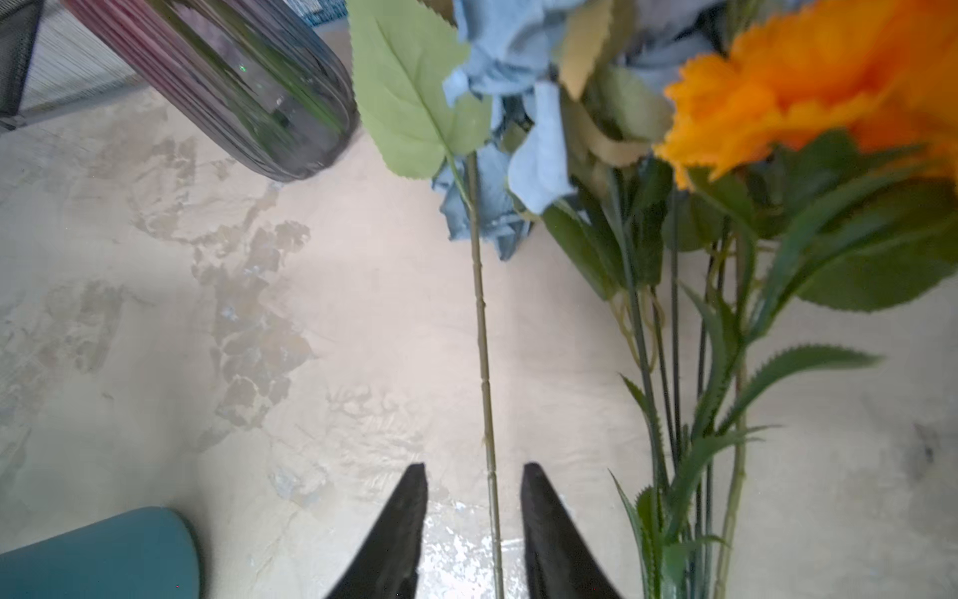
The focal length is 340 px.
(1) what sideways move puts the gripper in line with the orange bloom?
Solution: Right by 7.4 centimetres
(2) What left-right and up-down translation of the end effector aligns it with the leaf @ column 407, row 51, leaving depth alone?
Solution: Left by 2.7 centimetres, up by 11.1 centimetres
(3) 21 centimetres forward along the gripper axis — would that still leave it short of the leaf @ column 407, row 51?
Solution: No
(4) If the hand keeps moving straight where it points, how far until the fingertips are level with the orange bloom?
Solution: About 1.4 centimetres
